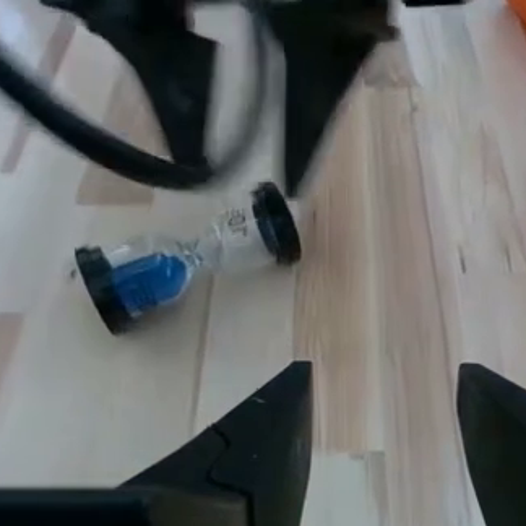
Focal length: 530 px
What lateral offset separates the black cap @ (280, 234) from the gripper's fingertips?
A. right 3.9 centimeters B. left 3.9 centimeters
B
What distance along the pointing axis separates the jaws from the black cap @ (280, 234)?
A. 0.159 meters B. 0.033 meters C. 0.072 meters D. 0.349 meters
A
